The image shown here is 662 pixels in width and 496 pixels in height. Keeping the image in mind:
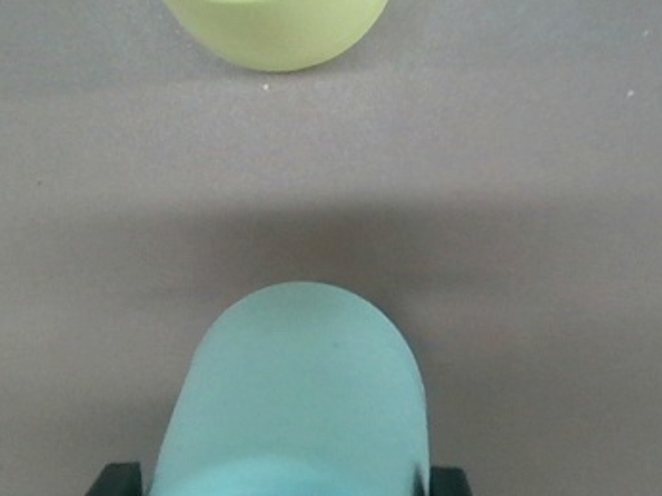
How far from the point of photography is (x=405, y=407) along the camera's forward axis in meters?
0.173

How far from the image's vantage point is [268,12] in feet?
0.528

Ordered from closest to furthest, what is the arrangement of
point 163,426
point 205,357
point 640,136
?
point 205,357
point 640,136
point 163,426

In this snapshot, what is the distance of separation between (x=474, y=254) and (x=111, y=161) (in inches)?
4.71

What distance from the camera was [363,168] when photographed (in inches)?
9.19

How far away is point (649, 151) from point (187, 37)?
14.9 centimetres

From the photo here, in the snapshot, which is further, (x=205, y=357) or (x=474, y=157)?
(x=474, y=157)

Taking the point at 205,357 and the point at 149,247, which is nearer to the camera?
the point at 205,357

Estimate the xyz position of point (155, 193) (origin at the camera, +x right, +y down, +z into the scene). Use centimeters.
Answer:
(-5.6, -1.8, 23.7)

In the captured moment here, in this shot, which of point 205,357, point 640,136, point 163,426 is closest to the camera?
point 205,357

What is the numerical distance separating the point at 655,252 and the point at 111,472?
177 mm

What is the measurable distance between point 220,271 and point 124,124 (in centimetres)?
5.6

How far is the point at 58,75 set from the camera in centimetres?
23.2

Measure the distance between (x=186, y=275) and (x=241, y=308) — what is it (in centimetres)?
4.0

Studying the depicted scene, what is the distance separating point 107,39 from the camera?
229 mm

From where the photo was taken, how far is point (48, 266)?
24.2 centimetres

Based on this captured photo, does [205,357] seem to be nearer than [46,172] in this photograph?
Yes

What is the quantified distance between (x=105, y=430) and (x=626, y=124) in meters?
0.198

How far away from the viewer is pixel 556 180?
0.761ft

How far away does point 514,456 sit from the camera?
249mm

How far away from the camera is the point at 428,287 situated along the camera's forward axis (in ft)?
0.786

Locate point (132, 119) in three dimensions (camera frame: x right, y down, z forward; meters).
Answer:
(-0.063, -0.041, 0.233)

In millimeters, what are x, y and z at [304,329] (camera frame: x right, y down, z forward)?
(-7, 20, 186)
